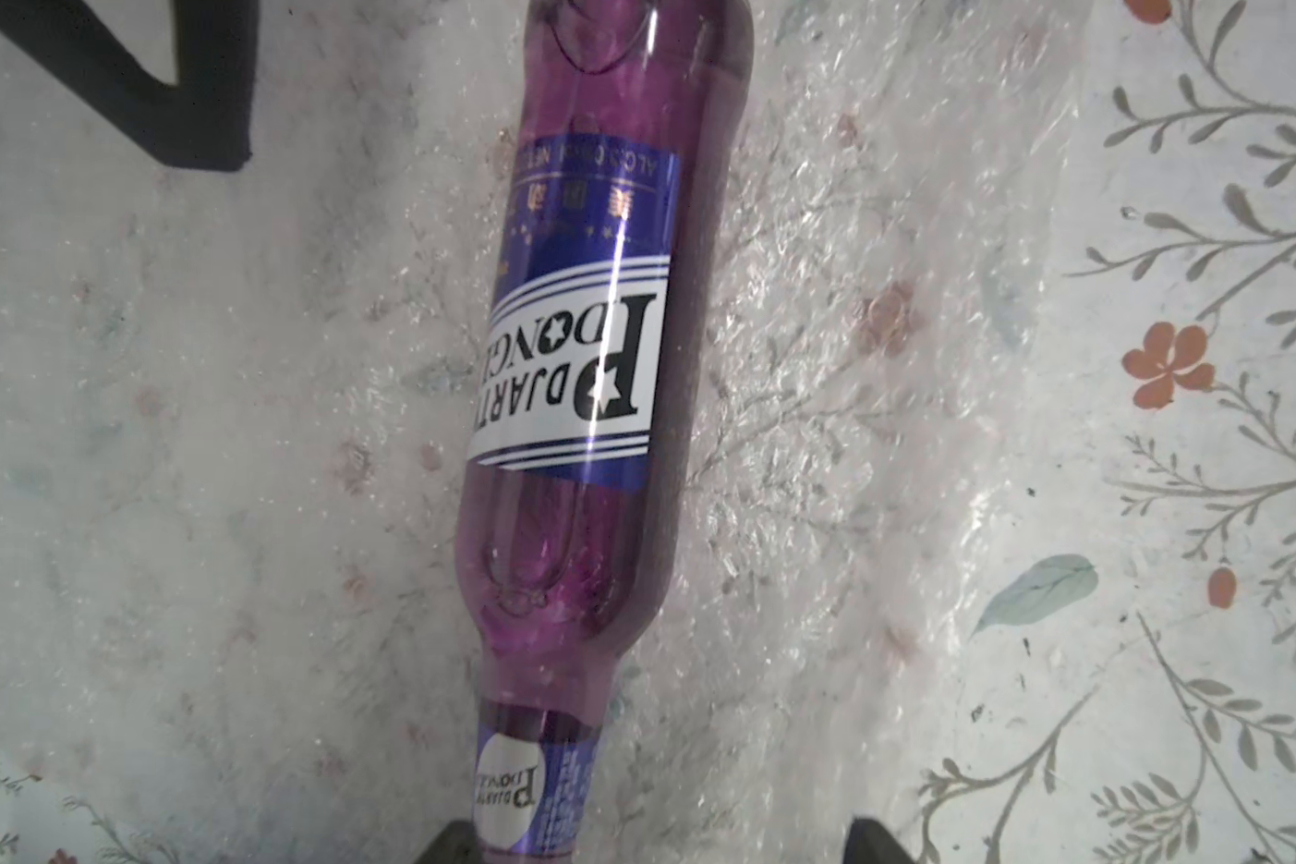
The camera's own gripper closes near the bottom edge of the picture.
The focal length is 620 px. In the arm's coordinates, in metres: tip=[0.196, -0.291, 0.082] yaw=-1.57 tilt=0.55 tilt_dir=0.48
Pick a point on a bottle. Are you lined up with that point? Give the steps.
Bottle: pixel (638, 26)
Where the gripper would land: (748, 705)
Gap right in the picture ≈ -0.015 m
Gap up in the picture ≈ 0.143 m
Picture right, in the arm's axes = (cos(yaw), sin(yaw)) = (cos(-1.57), sin(-1.57)) = (0.001, -1.000)
Picture up, in the arm's axes = (-sin(yaw), cos(yaw)) = (1.000, 0.001)
Move = gap right · picture right + gap up · picture up = -0.015 · (0.001, -1.000) + 0.143 · (1.000, 0.001) = (0.143, 0.015) m
New position = tip + move = (0.196, -0.291) + (0.143, 0.015) = (0.339, -0.276) m
Distance to move = √(0.143² + 0.015²) = 0.144 m
Lined up (within 0.02 m)? 0.144 ≥ 0.02, so no
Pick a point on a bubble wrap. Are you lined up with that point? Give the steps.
Bubble wrap: pixel (183, 380)
Where the gripper would land: (748, 705)
Gap right in the picture ≈ -0.194 m
Gap up in the picture ≈ 0.091 m
Picture right, in the arm's axes = (cos(yaw), sin(yaw)) = (cos(-1.57), sin(-1.57)) = (0.001, -1.000)
Picture up, in the arm's axes = (-sin(yaw), cos(yaw)) = (1.000, 0.001)
Move = gap right · picture right + gap up · picture up = -0.194 · (0.001, -1.000) + 0.091 · (1.000, 0.001) = (0.091, 0.194) m
New position = tip + move = (0.196, -0.291) + (0.091, 0.194) = (0.287, -0.097) m
Distance to move = √(0.091² + 0.194²) = 0.214 m
Lined up (within 0.02 m)? 0.214 ≥ 0.02, so no
